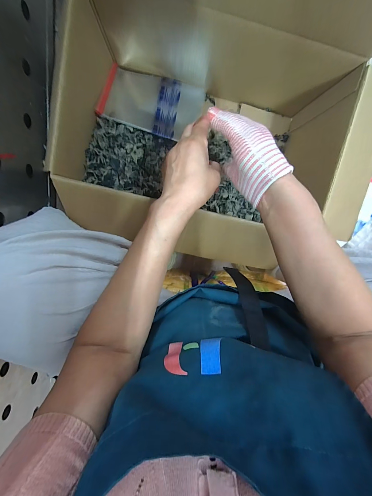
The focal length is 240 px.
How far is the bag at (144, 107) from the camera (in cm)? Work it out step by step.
Edges: (105, 84), (200, 116)
True size ≈ 24.0 cm
Apparent size = √((200 - 105)² + (116 - 84)²) = 100 px
Distance = focal length × true size / apparent size = 240 × 24.0 / 100 = 57.6 cm
